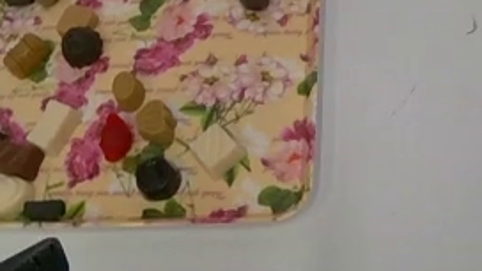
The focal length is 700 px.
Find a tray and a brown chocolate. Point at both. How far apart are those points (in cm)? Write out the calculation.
Tray: at (231, 68), depth: about 46.9 cm
Brown chocolate: at (29, 54), depth: about 49.0 cm
Difference in the image plane: about 14.6 cm
Depth difference = 49.0 - 46.9 = 2.1 cm
Distance = sqrt(difference in the image plane^2 + depth difference^2) = sqrt(14.6^2 + 2.1^2) = 14.8 cm
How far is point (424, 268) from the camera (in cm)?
39.3
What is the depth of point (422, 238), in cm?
40.0
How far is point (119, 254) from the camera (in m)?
0.433
